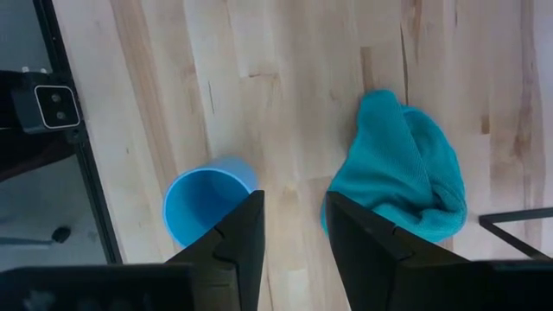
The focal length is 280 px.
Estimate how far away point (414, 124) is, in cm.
28.4
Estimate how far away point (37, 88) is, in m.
0.27
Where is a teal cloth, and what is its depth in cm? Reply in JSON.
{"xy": [398, 176], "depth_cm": 25.7}
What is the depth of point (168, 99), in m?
0.31
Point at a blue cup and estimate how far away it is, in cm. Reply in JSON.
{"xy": [212, 188], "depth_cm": 32.0}
